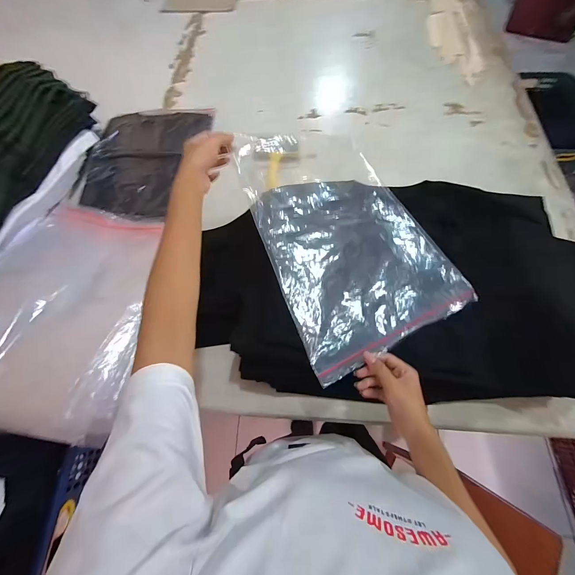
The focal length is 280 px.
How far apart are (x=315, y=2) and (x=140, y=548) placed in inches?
57.13

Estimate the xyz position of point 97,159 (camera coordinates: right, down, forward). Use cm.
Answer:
(-48.1, -32.4, 69.2)

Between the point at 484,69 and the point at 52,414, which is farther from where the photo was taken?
the point at 484,69

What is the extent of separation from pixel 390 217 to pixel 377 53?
751mm

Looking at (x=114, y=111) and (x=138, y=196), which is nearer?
(x=138, y=196)

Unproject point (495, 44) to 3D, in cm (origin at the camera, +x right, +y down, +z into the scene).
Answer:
(61.7, -72.6, 84.3)

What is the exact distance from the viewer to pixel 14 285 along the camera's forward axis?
492 millimetres

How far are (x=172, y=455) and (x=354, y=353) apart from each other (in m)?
0.282

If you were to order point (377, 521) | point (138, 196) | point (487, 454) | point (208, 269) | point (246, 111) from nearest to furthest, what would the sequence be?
point (377, 521) < point (208, 269) < point (138, 196) < point (246, 111) < point (487, 454)

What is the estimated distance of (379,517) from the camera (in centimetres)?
23.4

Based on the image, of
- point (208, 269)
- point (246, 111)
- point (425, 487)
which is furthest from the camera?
point (246, 111)

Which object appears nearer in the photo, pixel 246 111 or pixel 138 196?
pixel 138 196

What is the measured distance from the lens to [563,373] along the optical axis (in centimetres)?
45.6

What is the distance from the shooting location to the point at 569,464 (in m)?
1.066

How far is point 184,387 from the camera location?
0.255 meters

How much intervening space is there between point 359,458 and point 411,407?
0.098 m

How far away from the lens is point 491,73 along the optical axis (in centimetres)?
78.2

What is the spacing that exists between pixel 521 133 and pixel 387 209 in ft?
1.545

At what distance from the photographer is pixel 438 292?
0.468 metres

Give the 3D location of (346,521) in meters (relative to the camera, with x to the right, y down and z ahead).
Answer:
(0.043, 0.173, 0.219)

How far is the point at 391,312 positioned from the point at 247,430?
945 millimetres

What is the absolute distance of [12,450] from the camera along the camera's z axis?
47.1 cm

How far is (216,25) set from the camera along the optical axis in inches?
38.62
